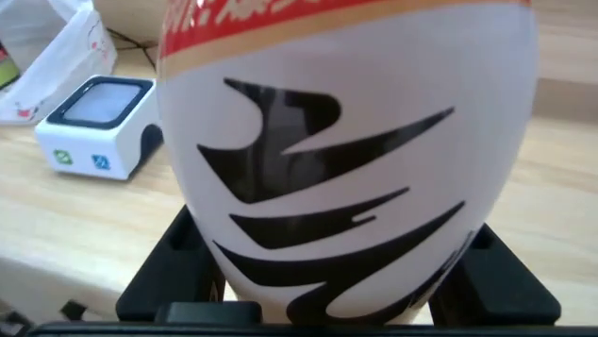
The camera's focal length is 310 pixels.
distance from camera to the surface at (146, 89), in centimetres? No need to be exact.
35 centimetres
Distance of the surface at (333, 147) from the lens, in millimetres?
52 millimetres
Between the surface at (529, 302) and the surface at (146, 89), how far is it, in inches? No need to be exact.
15 inches
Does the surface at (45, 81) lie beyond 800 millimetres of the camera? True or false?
false
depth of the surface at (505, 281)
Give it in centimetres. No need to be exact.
7 centimetres
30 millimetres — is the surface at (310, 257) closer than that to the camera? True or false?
false
